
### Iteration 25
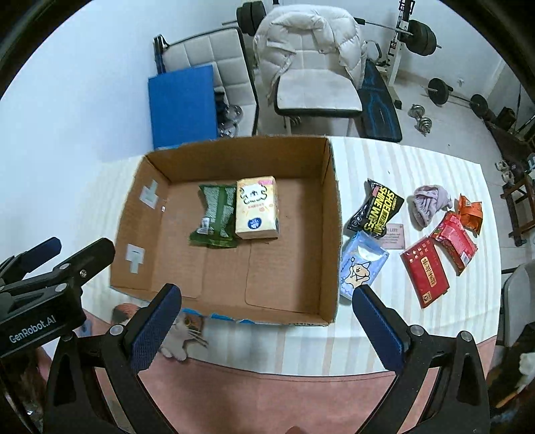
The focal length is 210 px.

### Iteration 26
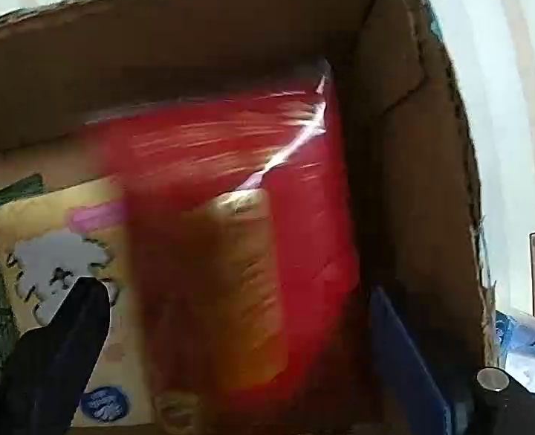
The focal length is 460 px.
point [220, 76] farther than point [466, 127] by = 6.1cm
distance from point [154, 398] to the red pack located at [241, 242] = 6.6cm
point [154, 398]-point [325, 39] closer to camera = point [325, 39]
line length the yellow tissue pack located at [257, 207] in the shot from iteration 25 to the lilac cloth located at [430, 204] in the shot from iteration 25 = 31.1cm
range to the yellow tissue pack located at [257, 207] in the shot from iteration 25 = 30.7cm
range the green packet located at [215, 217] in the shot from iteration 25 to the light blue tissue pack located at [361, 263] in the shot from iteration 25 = 23.8cm
